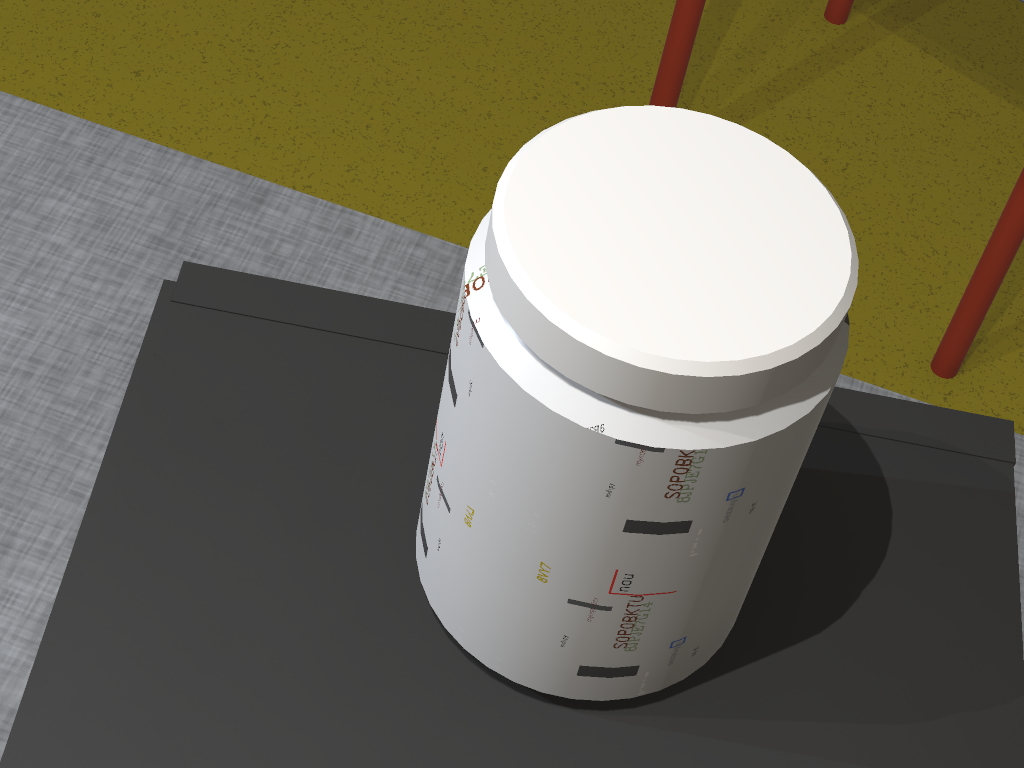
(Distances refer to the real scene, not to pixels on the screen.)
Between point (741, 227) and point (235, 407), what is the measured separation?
16.0cm

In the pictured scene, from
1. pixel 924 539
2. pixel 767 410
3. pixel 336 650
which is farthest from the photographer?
pixel 924 539

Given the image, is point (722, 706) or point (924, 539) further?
point (924, 539)

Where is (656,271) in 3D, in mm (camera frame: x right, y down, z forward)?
(28, -22, 375)

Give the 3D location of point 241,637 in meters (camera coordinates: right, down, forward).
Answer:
(-0.062, 0.058, 0.449)

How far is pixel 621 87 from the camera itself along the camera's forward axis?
2160mm

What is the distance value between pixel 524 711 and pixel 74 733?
0.330 feet

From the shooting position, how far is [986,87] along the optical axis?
225.2 centimetres

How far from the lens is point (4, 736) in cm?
72.5

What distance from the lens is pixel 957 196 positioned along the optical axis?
2.125 meters

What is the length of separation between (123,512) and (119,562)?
0.57 inches

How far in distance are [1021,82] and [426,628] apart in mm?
1952

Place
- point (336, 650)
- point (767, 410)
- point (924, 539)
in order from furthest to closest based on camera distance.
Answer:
point (924, 539) > point (336, 650) > point (767, 410)

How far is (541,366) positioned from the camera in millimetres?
377

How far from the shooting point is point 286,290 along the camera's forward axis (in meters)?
0.518

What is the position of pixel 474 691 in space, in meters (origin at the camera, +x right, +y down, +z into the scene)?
(-0.009, 0.071, 0.449)

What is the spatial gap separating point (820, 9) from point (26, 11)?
90.8cm

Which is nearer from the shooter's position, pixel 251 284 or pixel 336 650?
pixel 336 650

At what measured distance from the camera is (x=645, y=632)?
16.72 inches

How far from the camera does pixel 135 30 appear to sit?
210.6 cm

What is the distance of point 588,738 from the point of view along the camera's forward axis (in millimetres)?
445

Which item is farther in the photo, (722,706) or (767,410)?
(722,706)

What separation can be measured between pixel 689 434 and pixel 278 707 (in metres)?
0.125
